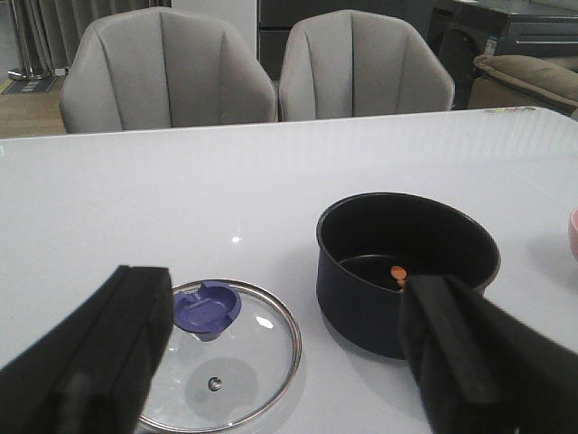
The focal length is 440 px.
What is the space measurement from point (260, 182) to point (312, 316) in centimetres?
29.8

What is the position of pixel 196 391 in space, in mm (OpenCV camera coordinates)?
(-79, 164, 382)

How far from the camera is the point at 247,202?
2.140ft

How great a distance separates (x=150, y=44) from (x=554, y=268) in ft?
3.106

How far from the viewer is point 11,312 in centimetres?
45.3

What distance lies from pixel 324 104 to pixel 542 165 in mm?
572

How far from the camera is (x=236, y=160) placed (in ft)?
2.530

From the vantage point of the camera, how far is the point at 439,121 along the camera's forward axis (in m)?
0.969

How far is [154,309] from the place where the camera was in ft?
0.305

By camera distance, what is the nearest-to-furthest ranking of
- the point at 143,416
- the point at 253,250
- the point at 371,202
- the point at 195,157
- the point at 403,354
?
the point at 143,416 < the point at 403,354 < the point at 371,202 < the point at 253,250 < the point at 195,157

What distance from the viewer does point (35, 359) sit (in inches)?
2.94

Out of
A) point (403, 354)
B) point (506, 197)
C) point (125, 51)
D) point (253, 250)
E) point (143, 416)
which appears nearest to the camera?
point (143, 416)

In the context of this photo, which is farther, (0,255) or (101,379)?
(0,255)

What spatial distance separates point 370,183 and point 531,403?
0.659 meters

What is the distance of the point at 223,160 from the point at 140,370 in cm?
69.5

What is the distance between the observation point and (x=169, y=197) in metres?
0.656

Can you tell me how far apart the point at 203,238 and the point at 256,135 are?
349mm

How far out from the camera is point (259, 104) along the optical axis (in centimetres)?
107.5

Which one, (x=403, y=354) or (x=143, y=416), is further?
(x=403, y=354)

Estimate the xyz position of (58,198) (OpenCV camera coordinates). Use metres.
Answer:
(-0.330, -0.001, 0.641)

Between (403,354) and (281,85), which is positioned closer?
(403,354)

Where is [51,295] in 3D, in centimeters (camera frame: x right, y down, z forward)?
(-25.2, 10.2, 47.5)

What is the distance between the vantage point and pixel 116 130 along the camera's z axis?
3.423 feet
